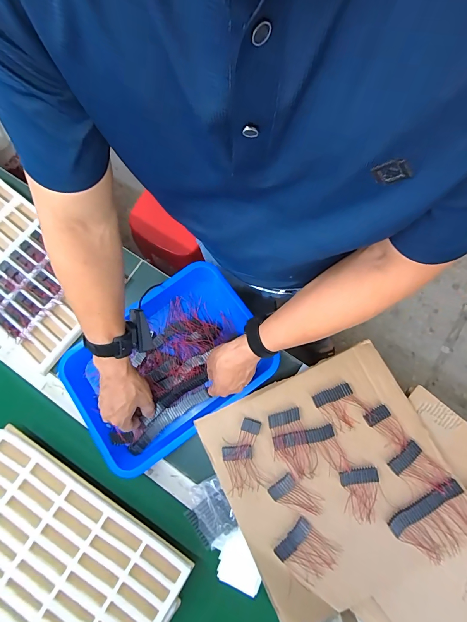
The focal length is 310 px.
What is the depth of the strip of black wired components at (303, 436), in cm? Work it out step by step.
Opposite edges: (273, 443), (334, 431)
Physical size ~ 10.7 cm
Size in pixels = sqrt((334 - 273)**2 + (443 - 431)**2) = 62 px
Depth = focal length * physical size / size in pixels = 310 * 10.7 / 62 = 53.5 cm
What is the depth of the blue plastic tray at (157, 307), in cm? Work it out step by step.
Opposite edges: (86, 425), (248, 309)
Physical size ~ 38.2 cm
Size in pixels = sqrt((248 - 86)**2 + (425 - 309)**2) = 199 px
Depth = focal length * physical size / size in pixels = 310 * 38.2 / 199 = 59.5 cm
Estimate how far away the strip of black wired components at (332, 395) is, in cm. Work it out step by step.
Opposite edges: (313, 402), (350, 387)
Physical size ~ 7.1 cm
Size in pixels = sqrt((350 - 313)**2 + (402 - 387)**2) = 40 px
Depth = focal length * physical size / size in pixels = 310 * 7.1 / 40 = 55.0 cm
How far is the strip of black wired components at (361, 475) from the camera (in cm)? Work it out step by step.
Opposite edges: (339, 479), (378, 473)
Physical size ~ 6.4 cm
Size in pixels = sqrt((378 - 339)**2 + (479 - 473)**2) = 39 px
Depth = focal length * physical size / size in pixels = 310 * 6.4 / 39 = 50.9 cm
